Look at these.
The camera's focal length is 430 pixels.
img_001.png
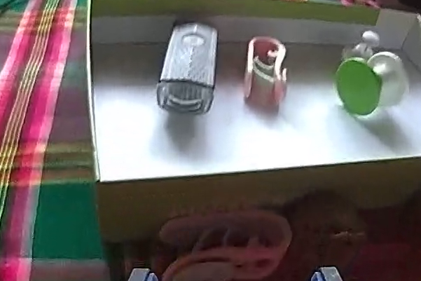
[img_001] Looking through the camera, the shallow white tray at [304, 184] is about 16.4 cm away.
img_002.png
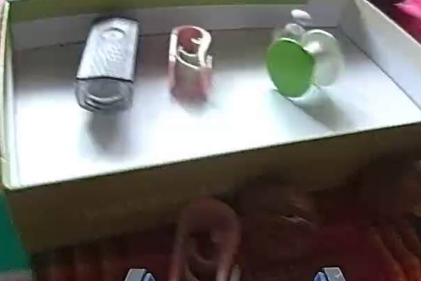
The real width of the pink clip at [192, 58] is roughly 2.3 cm.
